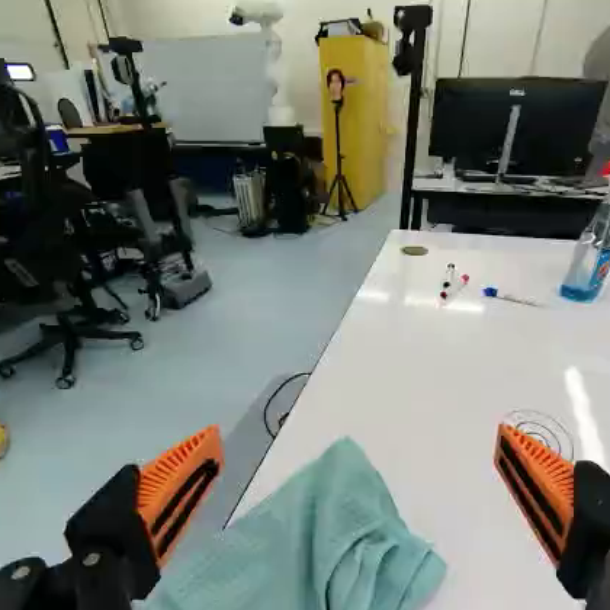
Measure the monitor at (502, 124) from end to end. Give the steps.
Actual size ≈ 73.6 cm
Edges: (433, 121), (592, 128)
Size in the image = √((592 − 433)² + (128 − 121)²) = 159 px
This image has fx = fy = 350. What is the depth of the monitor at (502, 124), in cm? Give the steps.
Distance = focal length × actual size / size in the image = 350 × 73.6 / 159 = 162.0 cm
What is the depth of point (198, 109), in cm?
425.2
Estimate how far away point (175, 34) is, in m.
4.17
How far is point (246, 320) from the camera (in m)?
2.21
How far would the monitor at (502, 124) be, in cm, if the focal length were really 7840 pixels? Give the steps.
Distance = focal length × actual size / size in the image = 7840 × 73.6 / 159 = 3629.1 cm
